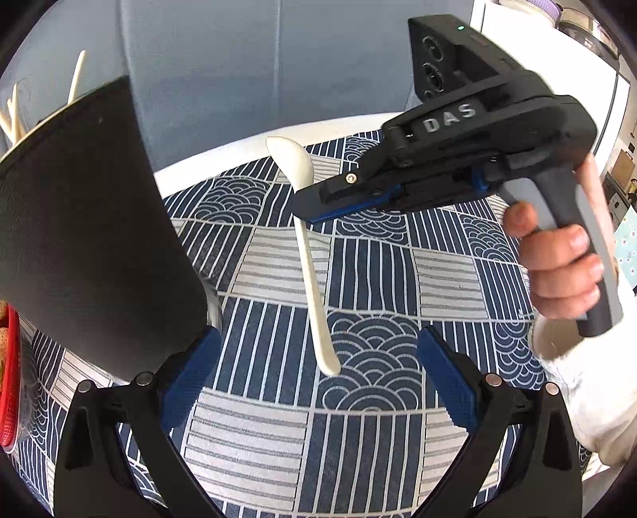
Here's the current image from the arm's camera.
the patterned tablecloth at pixel (370, 279) camera distance = 20 centimeters.
line length the cream plastic spoon at pixel (303, 244) to the patterned tablecloth at pixel (370, 279) = 7 centimeters.
measured depth of the cream plastic spoon at pixel (303, 244) = 15 centimeters.
